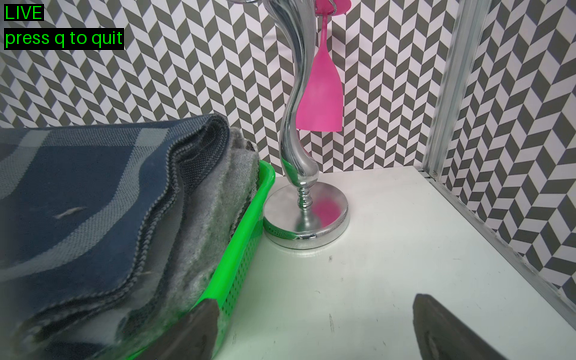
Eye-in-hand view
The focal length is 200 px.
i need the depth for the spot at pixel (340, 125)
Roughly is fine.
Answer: 334 millimetres
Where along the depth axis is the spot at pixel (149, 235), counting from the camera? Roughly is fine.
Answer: 120 millimetres
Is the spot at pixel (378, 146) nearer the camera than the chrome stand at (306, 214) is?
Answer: No
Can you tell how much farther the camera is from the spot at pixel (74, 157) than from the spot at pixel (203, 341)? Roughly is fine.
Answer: 111 millimetres
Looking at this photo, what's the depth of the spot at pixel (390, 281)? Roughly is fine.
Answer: 243 millimetres
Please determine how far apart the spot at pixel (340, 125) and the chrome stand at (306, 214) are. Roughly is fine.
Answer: 148 millimetres
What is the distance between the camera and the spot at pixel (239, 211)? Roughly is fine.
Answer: 204 millimetres
